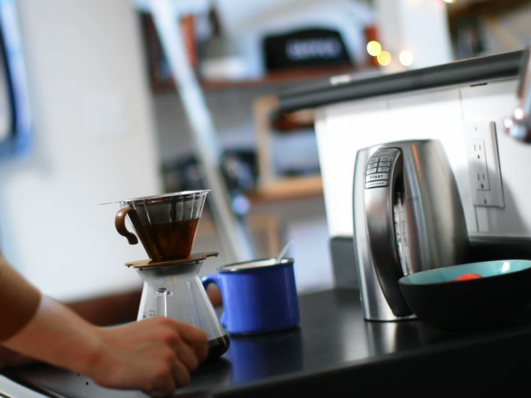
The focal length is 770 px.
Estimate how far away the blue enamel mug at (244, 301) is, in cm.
95.8
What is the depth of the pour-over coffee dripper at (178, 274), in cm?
83.3
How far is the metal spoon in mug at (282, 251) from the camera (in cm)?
101.0
